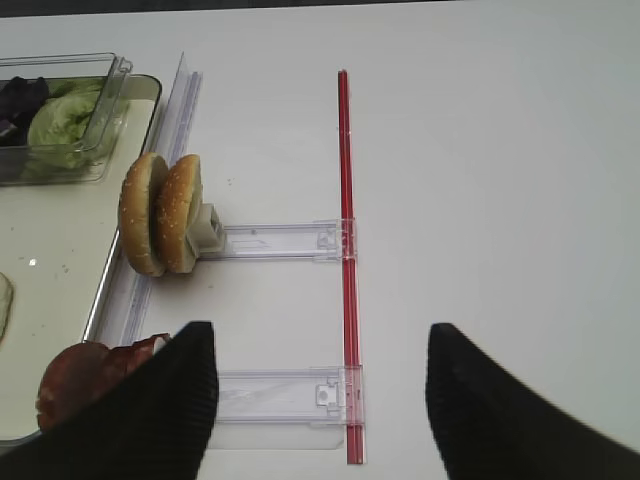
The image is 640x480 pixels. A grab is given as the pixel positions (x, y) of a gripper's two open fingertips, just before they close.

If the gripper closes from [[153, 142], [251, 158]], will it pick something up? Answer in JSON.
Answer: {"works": false, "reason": "misses"}

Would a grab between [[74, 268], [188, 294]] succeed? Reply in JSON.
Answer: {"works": false, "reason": "misses"}

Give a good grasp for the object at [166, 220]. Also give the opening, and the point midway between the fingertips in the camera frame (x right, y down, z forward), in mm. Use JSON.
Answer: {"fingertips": [[111, 206], [221, 207]], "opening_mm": 80, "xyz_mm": [-114, -13, 357]}

